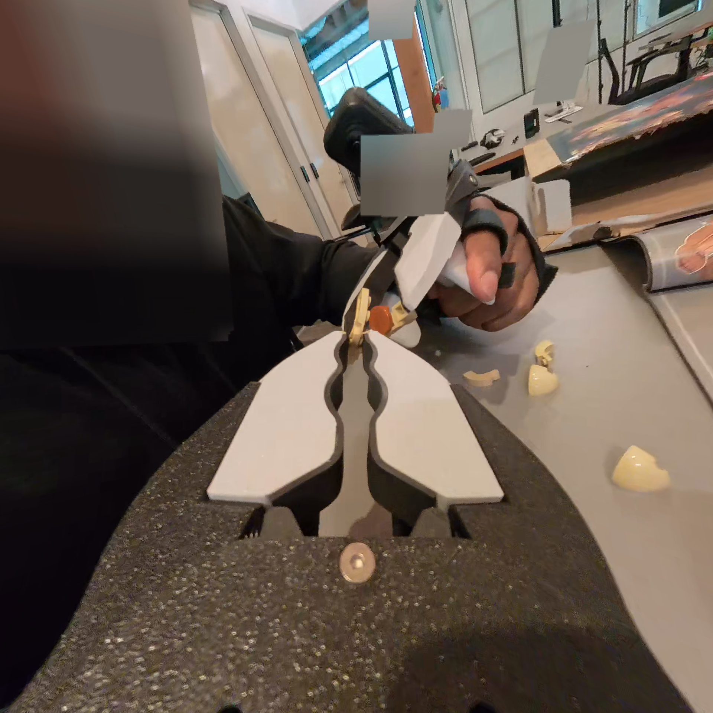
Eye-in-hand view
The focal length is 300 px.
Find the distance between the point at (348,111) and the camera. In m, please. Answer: roughly 0.193 metres
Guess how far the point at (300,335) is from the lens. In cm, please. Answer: roughly 79.0 centimetres
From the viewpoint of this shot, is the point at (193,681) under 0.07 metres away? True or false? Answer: true
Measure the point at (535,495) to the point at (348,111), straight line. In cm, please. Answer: roughly 23.1 centimetres
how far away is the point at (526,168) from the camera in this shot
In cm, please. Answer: roughly 45.2 centimetres
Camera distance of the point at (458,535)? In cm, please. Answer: roughly 6.0 centimetres
